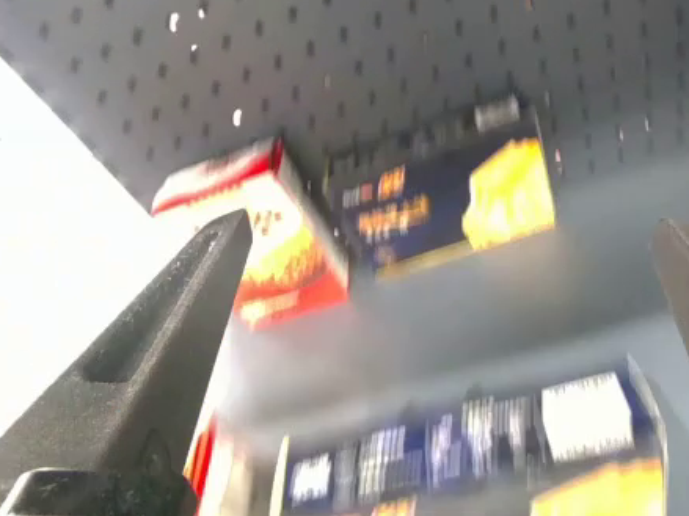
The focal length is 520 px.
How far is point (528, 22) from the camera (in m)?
0.306
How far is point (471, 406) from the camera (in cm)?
35.2
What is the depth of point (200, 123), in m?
0.324
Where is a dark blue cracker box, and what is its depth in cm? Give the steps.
Position in the image: (543, 457)
Opposite edges: (283, 443), (664, 443)
Size in pixels = 664 − 283 = 381 px
Physical size ≈ 25.0 cm
Depth = focal length × physical size / size in pixels = 520 × 25.0 / 381 = 34.1 cm
